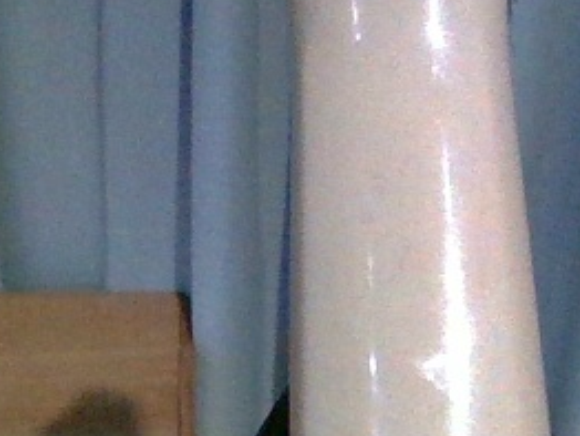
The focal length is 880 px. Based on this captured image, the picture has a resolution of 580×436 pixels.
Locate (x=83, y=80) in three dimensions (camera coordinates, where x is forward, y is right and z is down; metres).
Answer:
(0.748, -0.173, -0.115)

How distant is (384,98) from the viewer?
0.270 ft

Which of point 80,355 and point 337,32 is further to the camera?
point 80,355

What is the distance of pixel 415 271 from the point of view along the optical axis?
0.251 ft

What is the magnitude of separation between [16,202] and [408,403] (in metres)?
0.764

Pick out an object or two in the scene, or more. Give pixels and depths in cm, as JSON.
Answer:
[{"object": "smooth cream plastic handle", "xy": [399, 237], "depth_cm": 7.8}]

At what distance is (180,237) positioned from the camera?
2.639 feet

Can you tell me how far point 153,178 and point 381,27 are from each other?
0.704 metres

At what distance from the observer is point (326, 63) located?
0.086 meters

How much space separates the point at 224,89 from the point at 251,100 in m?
0.026

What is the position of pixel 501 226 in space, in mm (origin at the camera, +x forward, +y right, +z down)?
(80, 19, 1)

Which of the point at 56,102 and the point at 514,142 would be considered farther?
the point at 56,102

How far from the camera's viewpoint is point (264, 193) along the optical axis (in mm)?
754

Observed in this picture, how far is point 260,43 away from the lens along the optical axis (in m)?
0.697

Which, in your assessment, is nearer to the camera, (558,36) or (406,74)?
(406,74)

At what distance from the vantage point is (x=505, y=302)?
7.8cm

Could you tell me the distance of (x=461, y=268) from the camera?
7.7 cm

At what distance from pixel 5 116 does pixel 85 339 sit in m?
0.202
